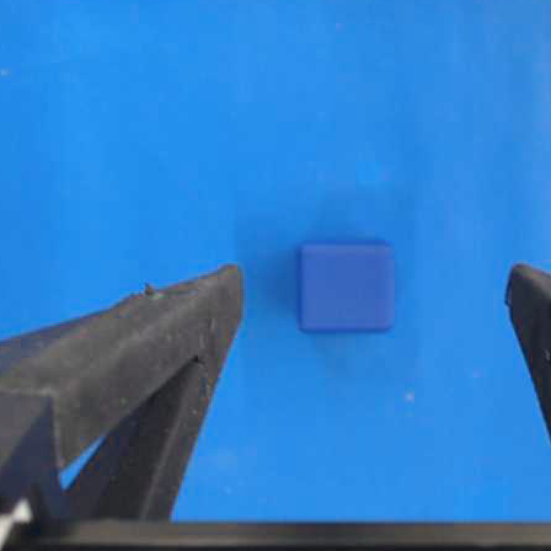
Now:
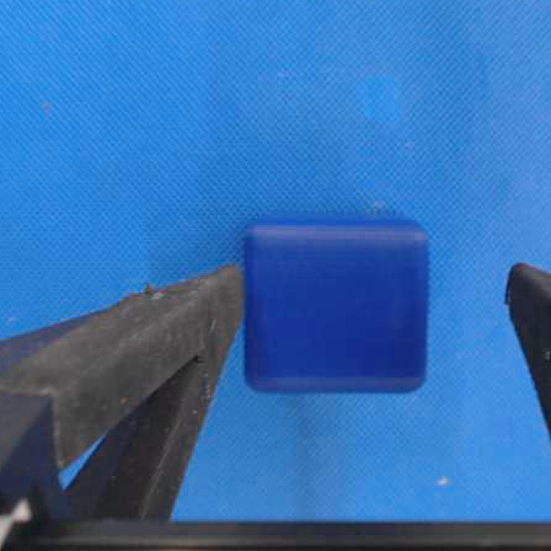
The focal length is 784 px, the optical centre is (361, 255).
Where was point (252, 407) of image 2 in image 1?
[296, 365]
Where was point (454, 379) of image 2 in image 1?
[412, 347]
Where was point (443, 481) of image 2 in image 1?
[407, 408]
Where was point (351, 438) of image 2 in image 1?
[353, 383]
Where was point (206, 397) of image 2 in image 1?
on the gripper
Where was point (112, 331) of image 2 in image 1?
on the gripper
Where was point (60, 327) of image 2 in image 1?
on the gripper
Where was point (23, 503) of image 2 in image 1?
on the gripper
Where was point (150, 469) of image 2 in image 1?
on the gripper
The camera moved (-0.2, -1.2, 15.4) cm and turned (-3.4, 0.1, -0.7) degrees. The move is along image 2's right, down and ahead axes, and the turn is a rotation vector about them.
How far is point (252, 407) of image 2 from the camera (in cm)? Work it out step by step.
Same point in image 1: (296, 365)
Lens distortion: small
Without the rotation = (296, 365) rotated by (3.4, -0.1, 0.7) degrees = (294, 317)
Disparity in y = 317 - 407 = -90 px
Pixels from centre = 317 - 255 = 62 px
Depth = (focal length * move down - pixels from centre * move ahead) / disparity = (784 * (-1.2) - 62 * 15.4) / (-90) = (-940.8 - 954.8) / (-90) = -1895.6 / (-90) = 21.1 cm
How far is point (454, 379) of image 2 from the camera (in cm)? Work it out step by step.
Same point in image 1: (412, 347)
Lens distortion: small
Without the rotation = (412, 347) rotated by (3.4, -0.1, 0.7) degrees = (410, 301)
Disparity in y = 301 - 379 = -78 px
Pixels from centre = 301 - 255 = 46 px
Depth = (focal length * move down - pixels from centre * move ahead) / disparity = (784 * (-1.2) - 46 * 15.4) / (-78) = (-940.8 - 708.4) / (-78) = -1649.2 / (-78) = 21.1 cm
